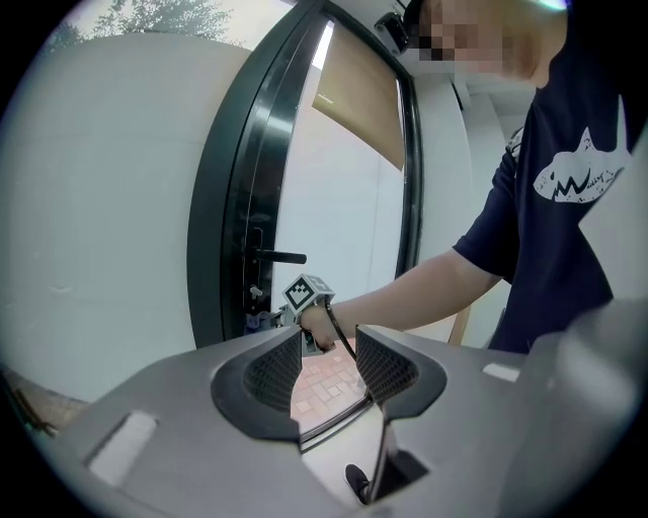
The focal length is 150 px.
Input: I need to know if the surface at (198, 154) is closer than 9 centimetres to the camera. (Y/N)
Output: N
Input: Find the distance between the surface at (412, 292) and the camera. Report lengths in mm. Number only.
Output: 230
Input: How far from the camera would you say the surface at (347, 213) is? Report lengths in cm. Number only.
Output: 51.6
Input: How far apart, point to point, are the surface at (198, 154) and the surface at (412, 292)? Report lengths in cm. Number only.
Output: 45.0
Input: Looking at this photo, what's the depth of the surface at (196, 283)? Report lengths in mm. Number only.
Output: 239
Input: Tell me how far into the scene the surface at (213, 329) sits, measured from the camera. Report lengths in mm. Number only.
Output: 269
